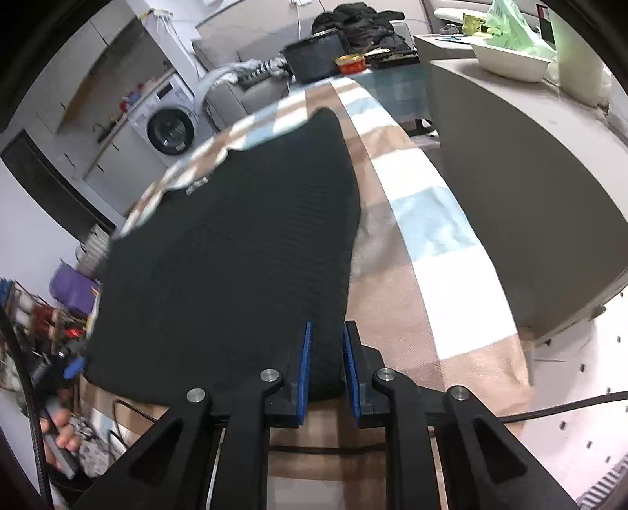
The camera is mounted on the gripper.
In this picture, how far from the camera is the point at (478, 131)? 23.5 centimetres.
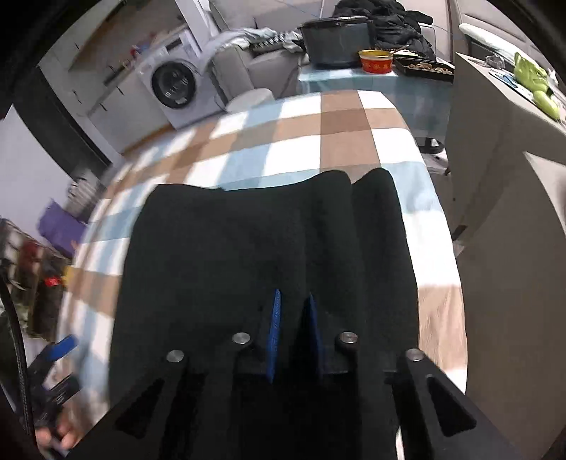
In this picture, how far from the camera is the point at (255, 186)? 23.9 centimetres.
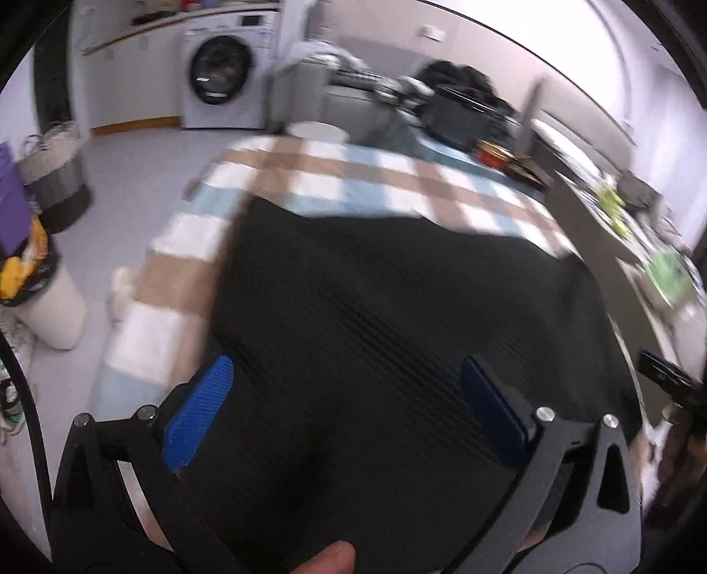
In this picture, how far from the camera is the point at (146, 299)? 20.0 centimetres.
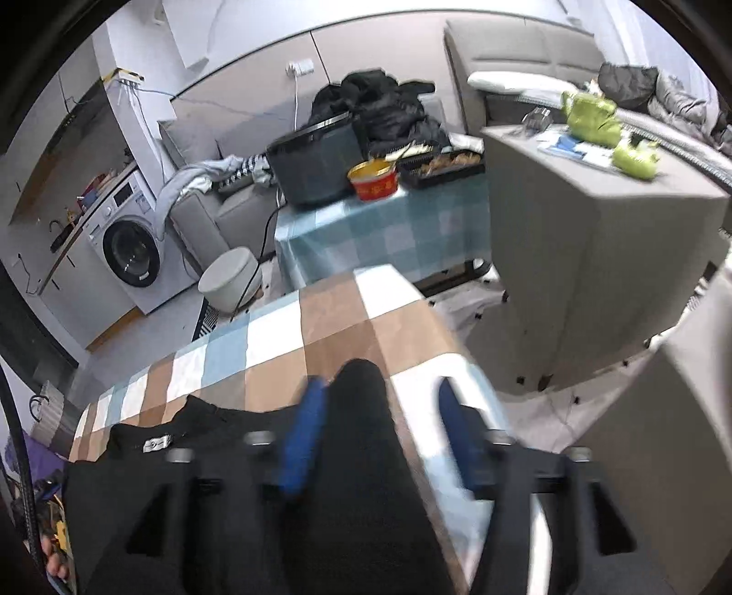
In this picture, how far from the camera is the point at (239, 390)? 25.0 centimetres.
